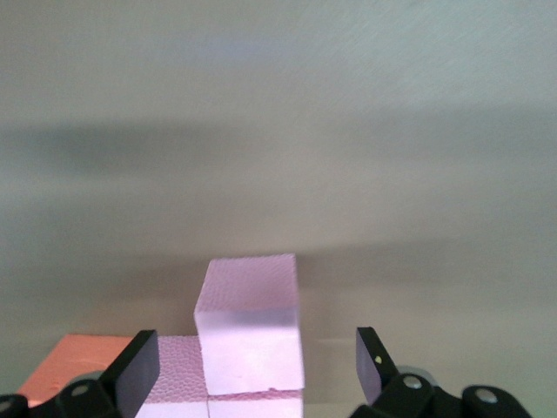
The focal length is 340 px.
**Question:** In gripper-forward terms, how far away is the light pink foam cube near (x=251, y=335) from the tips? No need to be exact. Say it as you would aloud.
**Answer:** Twenty-four millimetres

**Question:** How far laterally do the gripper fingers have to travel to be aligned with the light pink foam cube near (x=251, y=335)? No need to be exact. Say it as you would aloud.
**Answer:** Left: six millimetres

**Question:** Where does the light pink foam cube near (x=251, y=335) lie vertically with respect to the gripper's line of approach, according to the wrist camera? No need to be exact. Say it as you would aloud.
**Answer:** Down: thirteen millimetres

